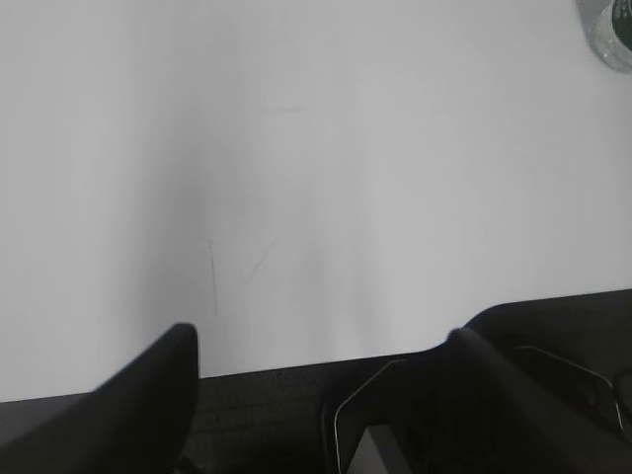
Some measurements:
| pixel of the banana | not in the image |
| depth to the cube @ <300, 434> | can't see any cube |
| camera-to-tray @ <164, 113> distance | no tray in this image |
